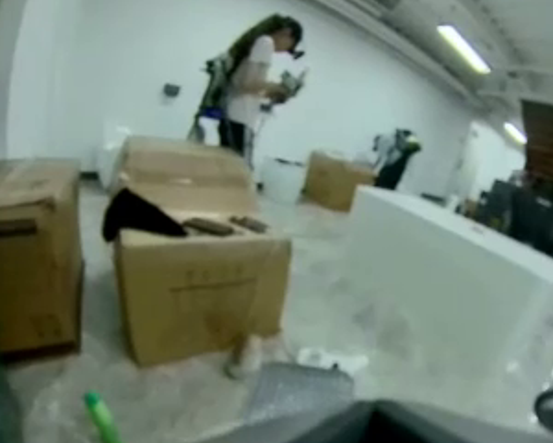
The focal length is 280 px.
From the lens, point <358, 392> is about 34 inches away.
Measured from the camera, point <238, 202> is 49 inches away.
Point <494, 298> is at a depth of 39 inches.
